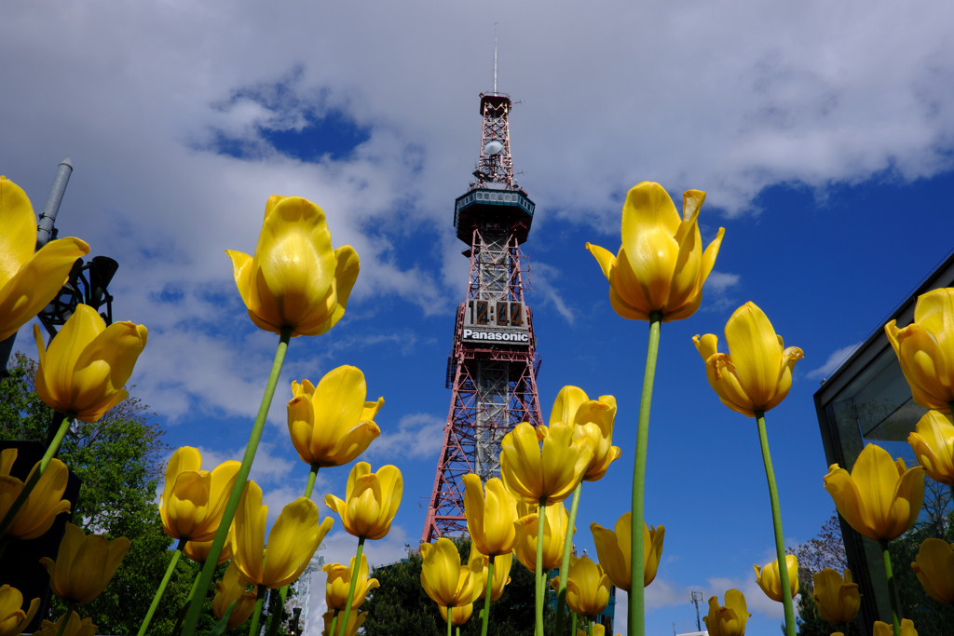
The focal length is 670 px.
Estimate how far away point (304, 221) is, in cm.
192.8
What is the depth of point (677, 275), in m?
1.975
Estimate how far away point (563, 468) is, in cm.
229.1
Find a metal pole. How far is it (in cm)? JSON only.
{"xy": [53, 203], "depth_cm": 484.0}
